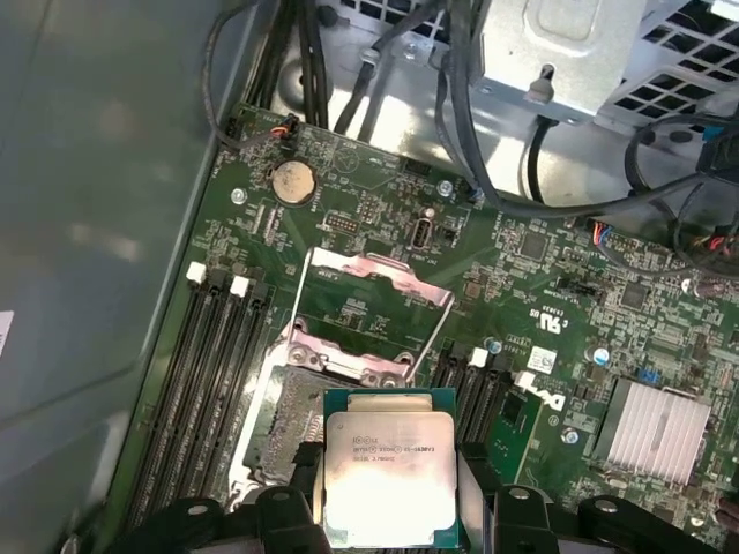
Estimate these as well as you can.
Prompt: What distance separates the large green motherboard at pixel <520, 278> from pixel <562, 401>? A rough figure will do.
Response: 7 centimeters

Prompt: How far is pixel <109, 37> located from pixel <625, 27>? A rough figure will do.
Response: 16 centimeters

Prompt: I'd like the distance from the camera to pixel <434, 156>. A rough figure will do.
Response: 24 centimeters

Prompt: what depth is the large green motherboard at pixel <520, 278> at
A rough figure will do.
Response: 23 centimeters

Prompt: pixel <625, 27> further than 30 centimeters from cam
(yes/no)
Response: no

Prompt: Find the distance between pixel <276, 104> and pixel <550, 357>. A rough figure will do.
Response: 19 centimeters

